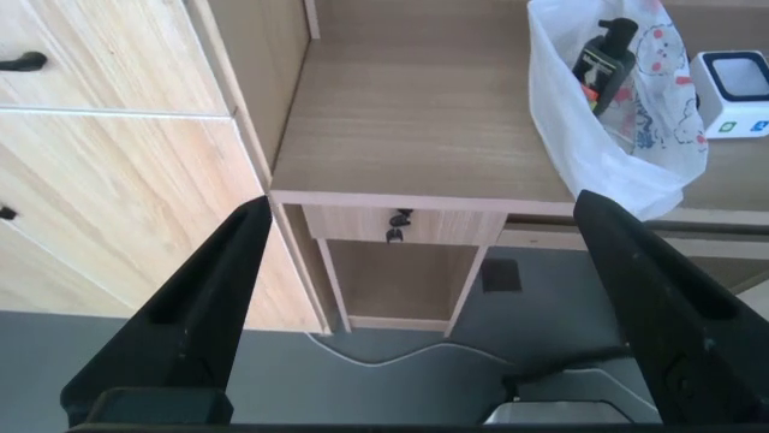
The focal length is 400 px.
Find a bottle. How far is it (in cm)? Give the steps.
Position in the image: (604, 65)
Opposite edges: (583, 49), (627, 75)
Span in pixels = √((627 − 583)² + (75 − 49)²) = 51 px
True span ≈ 6.3 cm
Depth = focal length × true span ÷ span in pixels = 400 × 6.3 ÷ 51 = 49.4 cm
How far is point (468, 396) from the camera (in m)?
1.027
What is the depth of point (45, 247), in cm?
72.2
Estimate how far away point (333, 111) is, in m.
0.577
